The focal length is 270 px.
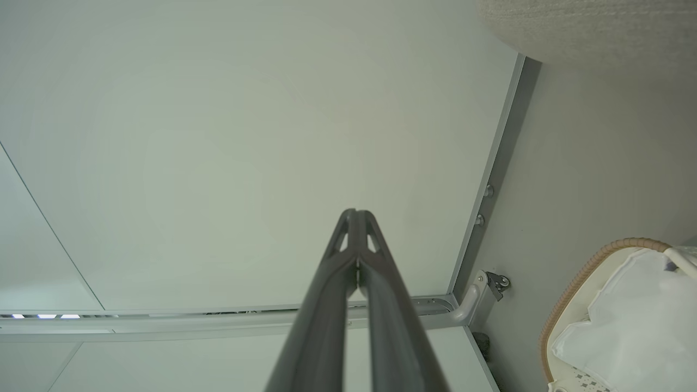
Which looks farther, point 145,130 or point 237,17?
point 145,130

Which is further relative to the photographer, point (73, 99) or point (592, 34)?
point (73, 99)

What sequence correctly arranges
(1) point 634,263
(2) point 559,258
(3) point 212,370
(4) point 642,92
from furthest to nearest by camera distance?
(3) point 212,370, (2) point 559,258, (4) point 642,92, (1) point 634,263

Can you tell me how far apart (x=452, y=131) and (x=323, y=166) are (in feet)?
1.06

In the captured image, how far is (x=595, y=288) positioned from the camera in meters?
0.36

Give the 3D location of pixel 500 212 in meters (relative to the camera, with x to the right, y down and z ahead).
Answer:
(0.433, 0.048, 0.751)

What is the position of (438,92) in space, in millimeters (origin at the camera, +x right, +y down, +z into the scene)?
(201, -231, 590)

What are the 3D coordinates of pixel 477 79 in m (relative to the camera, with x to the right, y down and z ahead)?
(0.285, -0.257, 0.580)

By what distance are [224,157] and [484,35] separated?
0.62 m

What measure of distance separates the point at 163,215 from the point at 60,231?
0.899 feet

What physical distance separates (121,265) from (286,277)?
0.46 m

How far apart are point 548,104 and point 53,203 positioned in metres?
1.18

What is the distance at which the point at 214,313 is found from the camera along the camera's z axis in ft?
2.88

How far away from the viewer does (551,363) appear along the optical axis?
0.41 meters

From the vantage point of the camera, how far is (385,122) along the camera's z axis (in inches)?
24.29

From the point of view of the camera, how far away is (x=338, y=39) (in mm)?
527

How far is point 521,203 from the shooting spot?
2.193 feet

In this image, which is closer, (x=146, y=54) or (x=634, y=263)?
(x=634, y=263)

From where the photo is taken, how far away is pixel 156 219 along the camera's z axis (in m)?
0.67

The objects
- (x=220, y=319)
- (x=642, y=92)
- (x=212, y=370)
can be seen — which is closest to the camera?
(x=642, y=92)

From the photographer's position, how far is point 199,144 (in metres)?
0.59

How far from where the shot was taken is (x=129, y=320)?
2.517 ft

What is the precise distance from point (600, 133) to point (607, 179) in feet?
0.28
